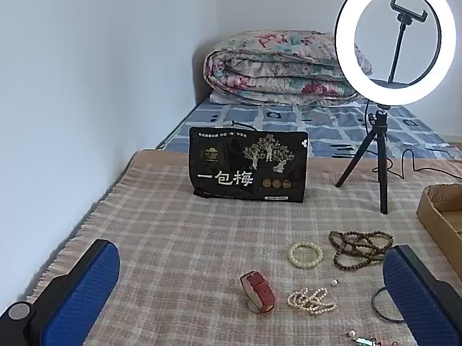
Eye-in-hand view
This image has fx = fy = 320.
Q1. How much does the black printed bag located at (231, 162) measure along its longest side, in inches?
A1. 9.2 inches

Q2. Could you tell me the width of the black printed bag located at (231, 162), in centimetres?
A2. 14.2 centimetres

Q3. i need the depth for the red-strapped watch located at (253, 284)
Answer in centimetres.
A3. 37.5 centimetres

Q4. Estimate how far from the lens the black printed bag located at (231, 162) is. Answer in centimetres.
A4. 63.8 centimetres

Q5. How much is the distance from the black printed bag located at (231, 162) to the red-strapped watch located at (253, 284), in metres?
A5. 0.303 metres

